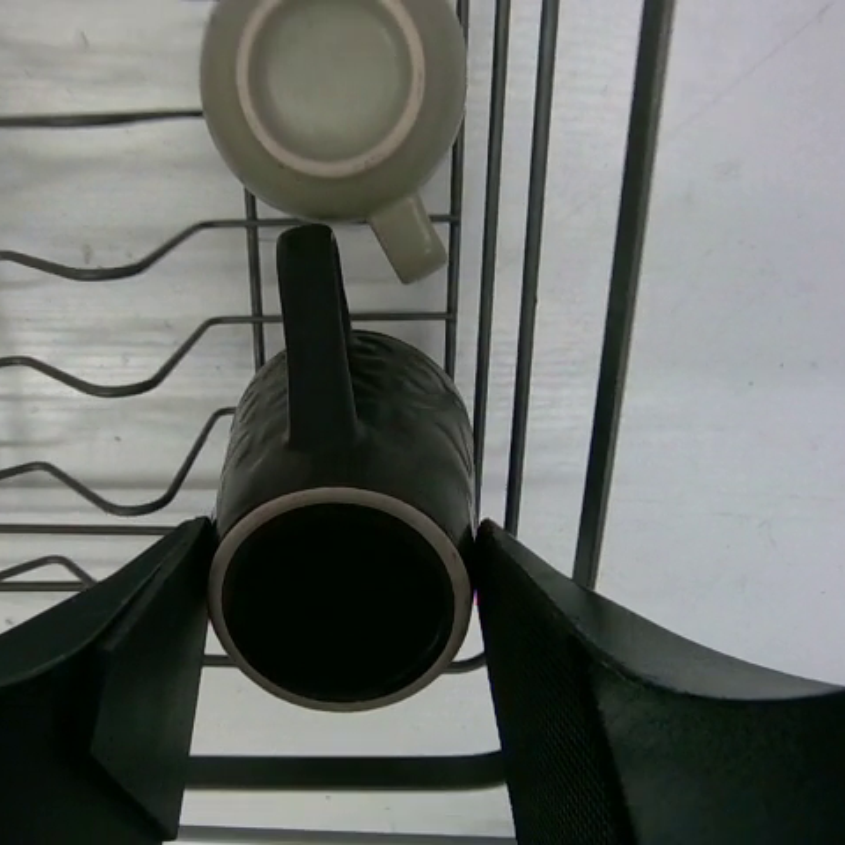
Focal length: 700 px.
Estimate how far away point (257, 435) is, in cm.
14.3
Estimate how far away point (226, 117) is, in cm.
15.2
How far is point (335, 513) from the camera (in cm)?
12.3
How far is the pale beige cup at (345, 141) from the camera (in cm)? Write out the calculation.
Real size ~ 5.4 cm
Edges: (215, 141), (453, 141)
Apparent size = 453 - 215 = 238 px
Distance from the camera = focal length * real size / apparent size = 700 * 5.4 / 238 = 15.9 cm
